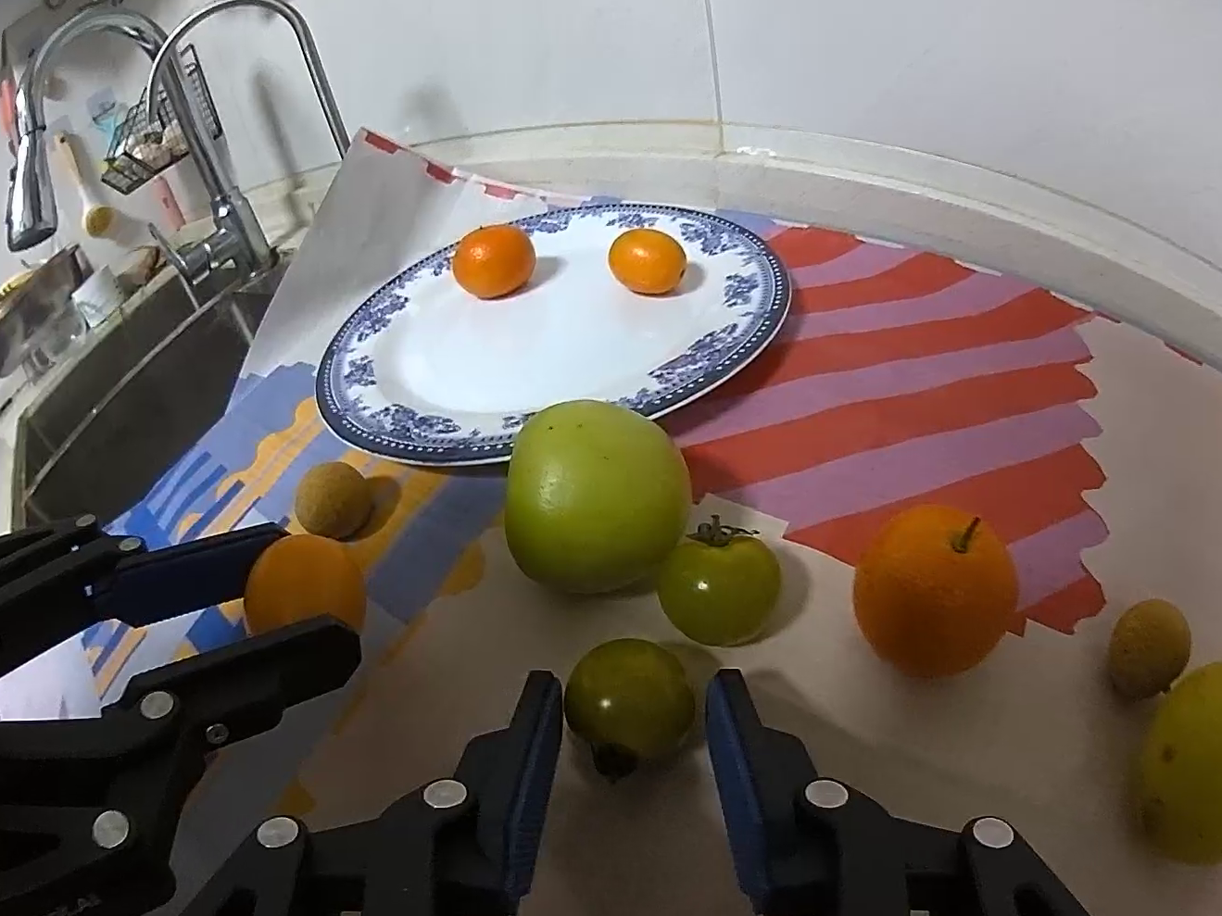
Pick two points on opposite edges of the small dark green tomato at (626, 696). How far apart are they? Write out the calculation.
Physical size ≈ 2.8 cm
Opposite edges: (605, 642), (654, 763)
Size in the image = √((654 - 605)² + (763 - 642)²) = 131 px
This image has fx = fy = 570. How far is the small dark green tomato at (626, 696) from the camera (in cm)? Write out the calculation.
Distance = focal length · physical size / size in the image = 570 · 2.8 / 131 = 12.2 cm
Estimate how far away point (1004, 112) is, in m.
0.165
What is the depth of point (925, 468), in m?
0.166
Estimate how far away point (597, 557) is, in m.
0.129
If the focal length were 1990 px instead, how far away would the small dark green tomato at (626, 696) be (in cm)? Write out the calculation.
Distance = focal length · physical size / size in the image = 1990 · 2.8 / 131 = 42.5 cm
